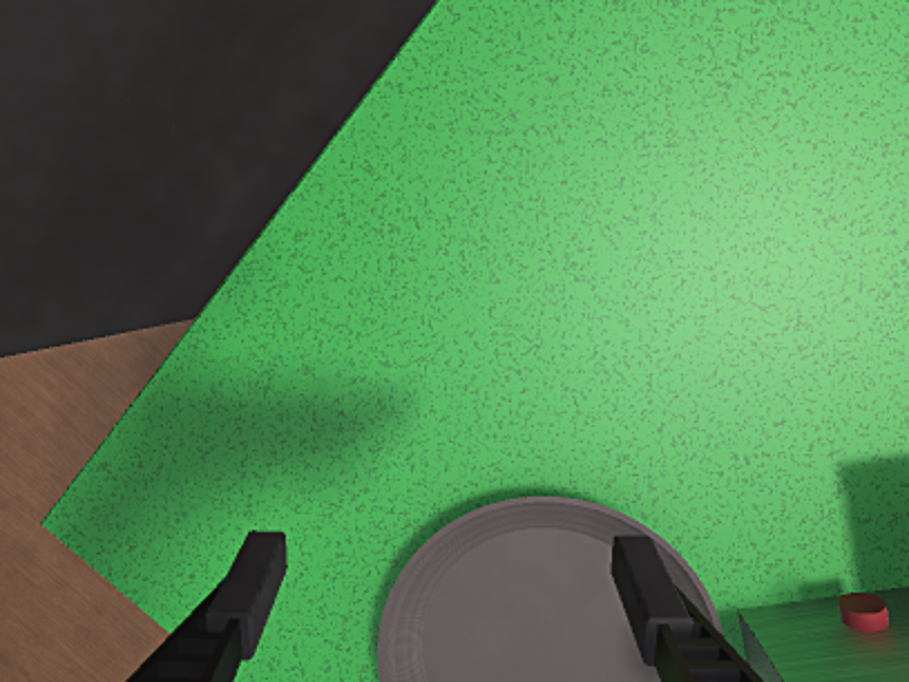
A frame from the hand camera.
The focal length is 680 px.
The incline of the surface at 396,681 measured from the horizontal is 35°.
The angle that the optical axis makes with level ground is 81°.
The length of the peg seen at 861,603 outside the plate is 0.9 cm.
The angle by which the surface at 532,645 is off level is 0°.
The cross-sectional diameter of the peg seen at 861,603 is 2.1 cm.
